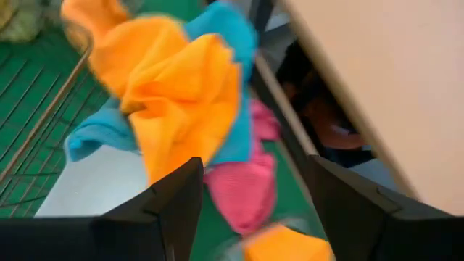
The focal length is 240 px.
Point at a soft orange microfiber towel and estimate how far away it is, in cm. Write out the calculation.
Position in the image: (171, 76)
Opposite edges: (112, 94), (220, 38)
Size in pixels = √((220 − 112)² + (94 − 38)²) = 122 px
True size ≈ 13.1 cm
Depth = focal length × true size / size in pixels = 240 × 13.1 / 122 = 25.8 cm
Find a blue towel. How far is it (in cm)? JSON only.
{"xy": [105, 129], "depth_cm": 21.2}
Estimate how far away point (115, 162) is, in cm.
25.0
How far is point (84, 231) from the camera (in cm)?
3.4
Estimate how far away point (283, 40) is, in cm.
129.4
